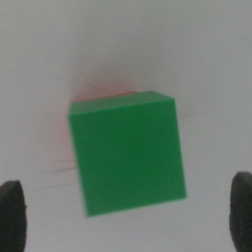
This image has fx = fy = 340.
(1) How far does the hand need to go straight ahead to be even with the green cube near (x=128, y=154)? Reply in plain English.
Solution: The axial distance from the jaws to the green cube near (x=128, y=154) is 3.6 cm.
